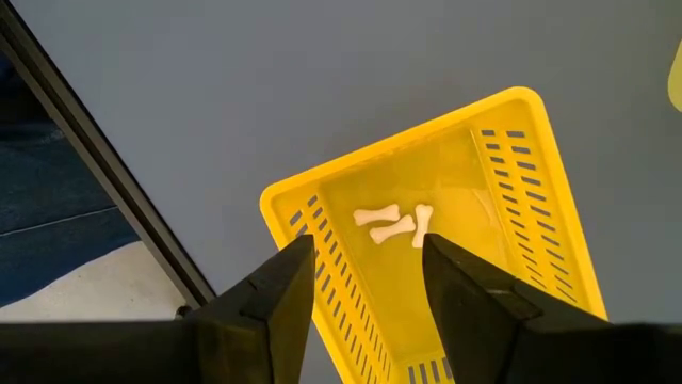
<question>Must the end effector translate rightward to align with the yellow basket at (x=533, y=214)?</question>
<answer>Yes</answer>
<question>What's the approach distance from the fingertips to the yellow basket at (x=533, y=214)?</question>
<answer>45 mm forward.</answer>
